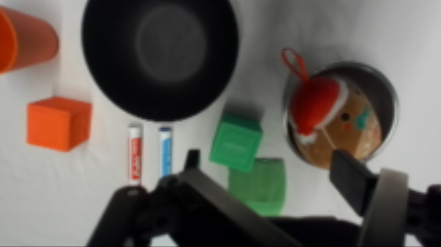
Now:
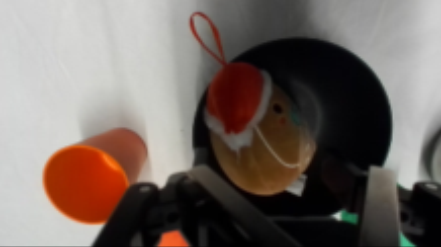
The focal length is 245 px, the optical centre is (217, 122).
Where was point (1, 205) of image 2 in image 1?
out of view
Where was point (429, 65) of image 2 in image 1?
[297, 28]
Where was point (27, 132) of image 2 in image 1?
out of view
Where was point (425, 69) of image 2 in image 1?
[294, 30]
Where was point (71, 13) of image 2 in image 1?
out of view
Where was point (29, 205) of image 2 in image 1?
out of view
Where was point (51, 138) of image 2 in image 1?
out of view
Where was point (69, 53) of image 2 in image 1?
out of view
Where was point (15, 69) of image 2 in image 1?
out of view
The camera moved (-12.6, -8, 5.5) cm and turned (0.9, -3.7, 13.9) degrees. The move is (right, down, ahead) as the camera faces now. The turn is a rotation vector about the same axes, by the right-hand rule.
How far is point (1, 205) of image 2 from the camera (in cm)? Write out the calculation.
Same point in image 1: out of view, so can't triangulate
Estimated depth ≈ 31.8 cm
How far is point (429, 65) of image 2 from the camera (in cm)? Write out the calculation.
Same point in image 1: (297, 28)
Lens distortion: small
With the camera's turn undone = (297, 28) rotated by (-0.9, 3.7, -13.9) degrees = (289, 12)
Disparity in x = 289 - 429 = -140 px
Pixels from centre = 289 - 217 = 72 px
Depth = (focal length * move right - pixels from centre * move ahead) / disparity = (245 * (-12.6) - 72 * 5.5) / (-140) = (-3087 - 396) / (-140) = -3483 / (-140) = 24.9 cm
